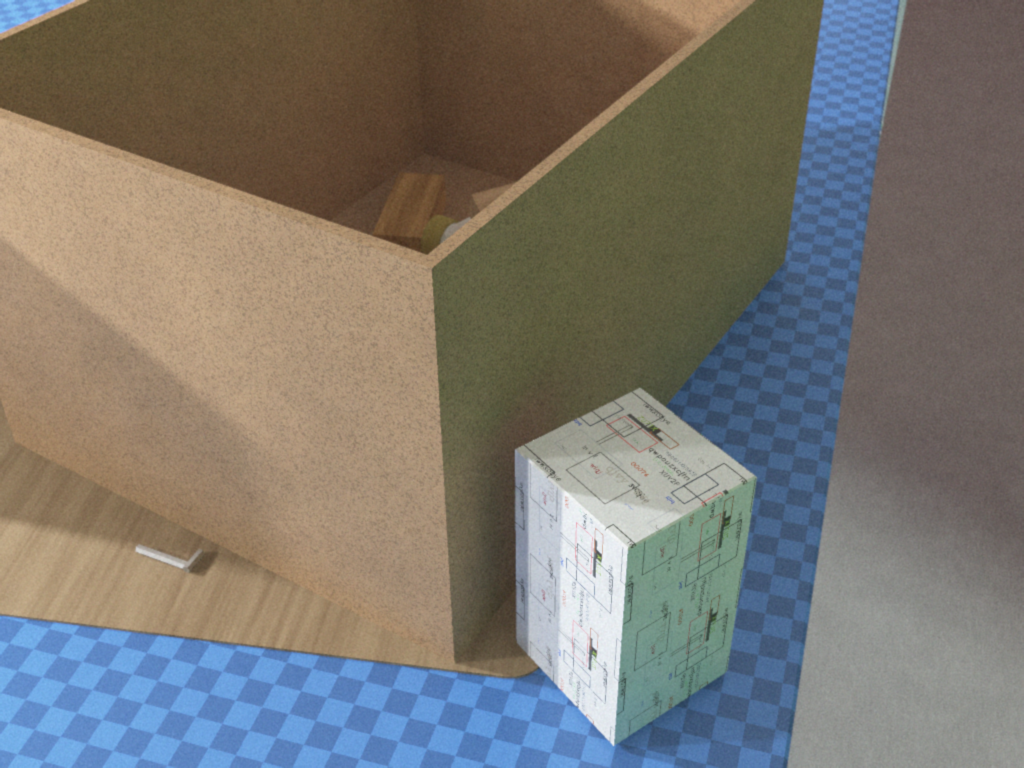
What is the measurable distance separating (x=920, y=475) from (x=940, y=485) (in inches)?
1.19

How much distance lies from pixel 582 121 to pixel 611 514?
44.8 cm

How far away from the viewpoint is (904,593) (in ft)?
5.17

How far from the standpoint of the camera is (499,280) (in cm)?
49.8

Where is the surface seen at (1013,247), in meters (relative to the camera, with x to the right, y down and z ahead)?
(0.876, -0.239, 2.196)

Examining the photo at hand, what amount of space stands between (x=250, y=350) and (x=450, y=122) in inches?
17.39

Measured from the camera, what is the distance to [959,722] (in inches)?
56.05

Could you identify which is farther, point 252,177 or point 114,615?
point 252,177

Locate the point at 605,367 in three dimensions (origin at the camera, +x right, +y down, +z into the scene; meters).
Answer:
(0.047, -0.008, 0.628)

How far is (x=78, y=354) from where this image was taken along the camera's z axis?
61.9 cm

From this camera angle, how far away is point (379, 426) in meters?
0.52

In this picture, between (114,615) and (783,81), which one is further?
(783,81)

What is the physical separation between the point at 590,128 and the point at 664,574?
18.9cm

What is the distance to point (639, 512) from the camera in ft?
1.60

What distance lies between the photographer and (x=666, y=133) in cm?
59.6

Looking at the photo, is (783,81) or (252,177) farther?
(252,177)

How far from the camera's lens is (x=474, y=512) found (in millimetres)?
550
